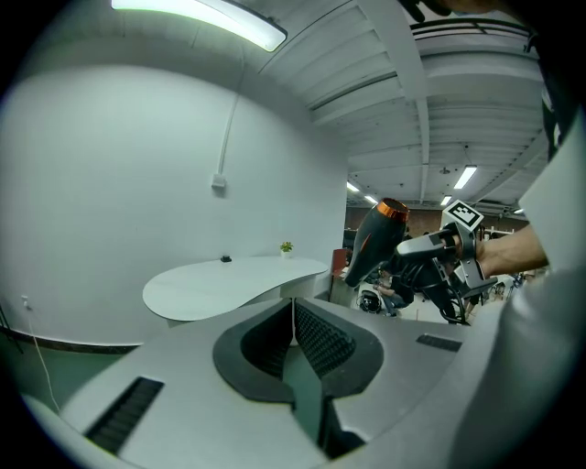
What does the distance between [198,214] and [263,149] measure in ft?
2.41

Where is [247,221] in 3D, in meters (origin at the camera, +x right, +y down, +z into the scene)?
(-0.345, -0.092, 1.037)

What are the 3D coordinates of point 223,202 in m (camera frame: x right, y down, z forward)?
(-0.478, -0.211, 0.897)

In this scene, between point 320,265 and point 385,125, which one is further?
point 385,125

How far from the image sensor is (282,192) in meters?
1.24

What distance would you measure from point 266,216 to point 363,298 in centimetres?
211.0

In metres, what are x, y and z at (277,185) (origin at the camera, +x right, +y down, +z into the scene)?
(-0.129, -0.426, 1.194)

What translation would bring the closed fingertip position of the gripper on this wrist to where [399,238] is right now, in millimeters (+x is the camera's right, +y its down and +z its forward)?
(178, -44, 95)

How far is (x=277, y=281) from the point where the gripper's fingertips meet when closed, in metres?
0.59

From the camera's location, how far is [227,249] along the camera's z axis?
0.95 meters

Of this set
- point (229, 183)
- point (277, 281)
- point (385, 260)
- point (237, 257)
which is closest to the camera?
point (385, 260)

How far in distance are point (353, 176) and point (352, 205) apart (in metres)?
1.45

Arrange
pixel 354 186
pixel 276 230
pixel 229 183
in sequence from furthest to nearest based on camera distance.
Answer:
pixel 354 186 → pixel 276 230 → pixel 229 183

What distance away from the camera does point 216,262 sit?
2.781 feet

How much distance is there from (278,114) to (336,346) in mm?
1603

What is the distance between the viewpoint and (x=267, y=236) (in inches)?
46.38

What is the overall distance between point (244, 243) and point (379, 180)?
4.07 metres

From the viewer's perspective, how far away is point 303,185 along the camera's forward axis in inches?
55.69

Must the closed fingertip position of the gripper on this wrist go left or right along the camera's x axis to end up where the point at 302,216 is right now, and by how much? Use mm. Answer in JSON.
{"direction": "right", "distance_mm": 101}

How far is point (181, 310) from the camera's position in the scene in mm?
324

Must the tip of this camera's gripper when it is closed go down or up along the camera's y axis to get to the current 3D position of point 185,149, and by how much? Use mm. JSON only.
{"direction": "up", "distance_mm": 583}

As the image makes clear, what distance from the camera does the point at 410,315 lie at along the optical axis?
64.16 inches

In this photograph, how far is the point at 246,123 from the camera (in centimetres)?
91.1

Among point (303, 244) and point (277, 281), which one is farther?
point (303, 244)

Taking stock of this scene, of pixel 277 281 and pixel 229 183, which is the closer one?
pixel 277 281

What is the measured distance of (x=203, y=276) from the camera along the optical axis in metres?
0.60

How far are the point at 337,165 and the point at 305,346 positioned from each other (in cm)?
217.0
